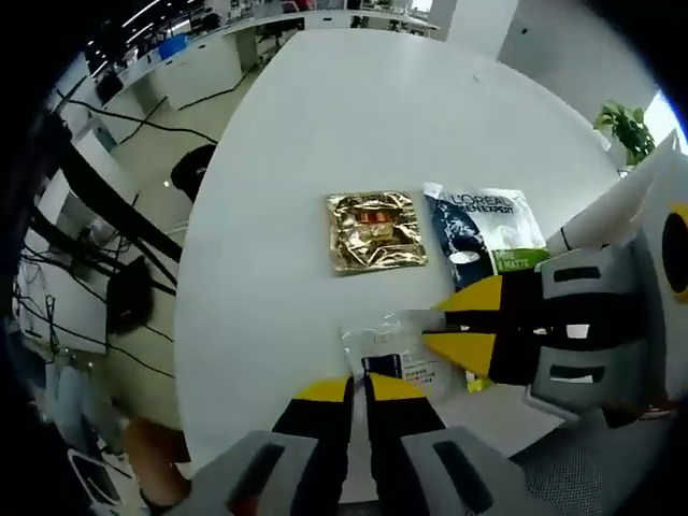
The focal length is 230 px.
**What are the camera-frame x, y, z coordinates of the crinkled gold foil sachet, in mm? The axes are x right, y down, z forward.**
(13, -28, 153)

